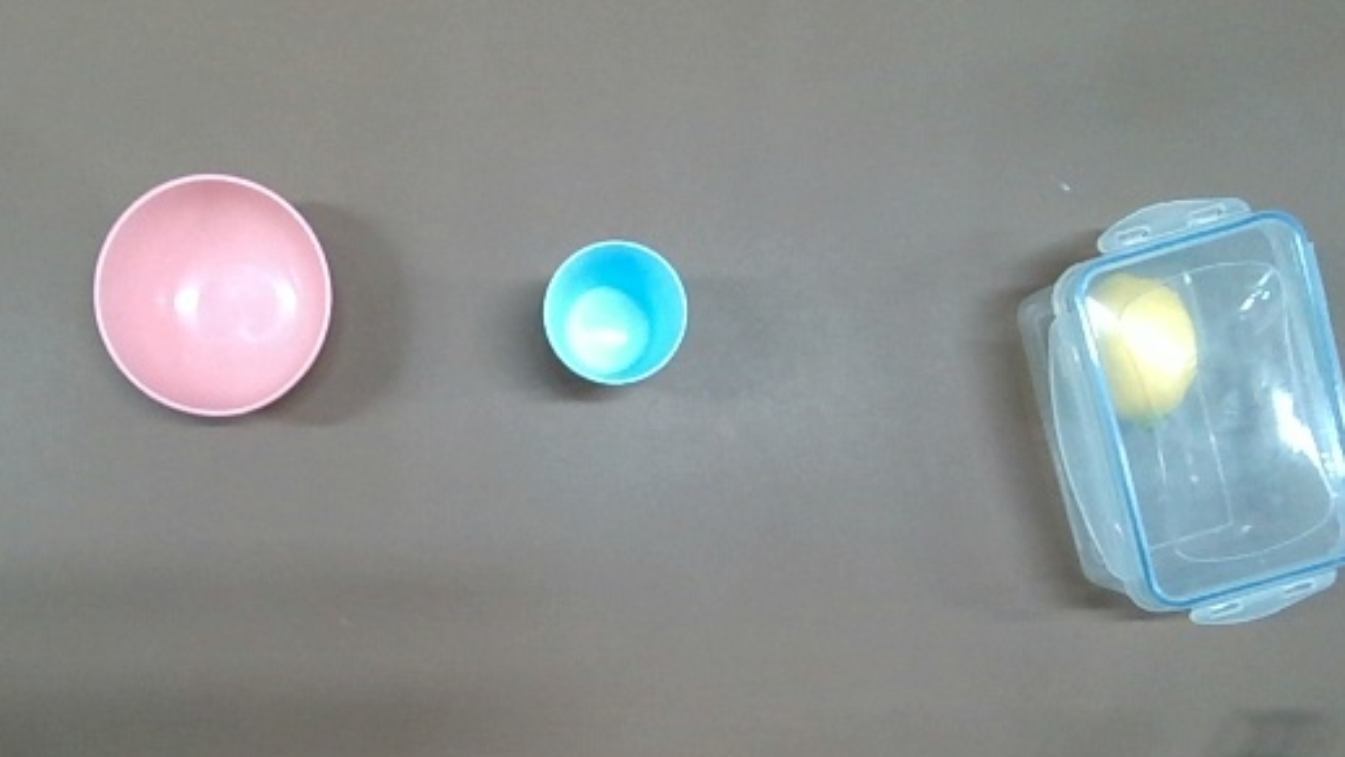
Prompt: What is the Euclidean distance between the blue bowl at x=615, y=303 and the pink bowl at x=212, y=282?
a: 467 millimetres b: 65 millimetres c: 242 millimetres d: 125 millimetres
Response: c

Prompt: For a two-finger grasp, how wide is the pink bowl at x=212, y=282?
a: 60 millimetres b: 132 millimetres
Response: b

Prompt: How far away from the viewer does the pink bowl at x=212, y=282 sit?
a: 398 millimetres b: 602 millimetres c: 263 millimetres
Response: b

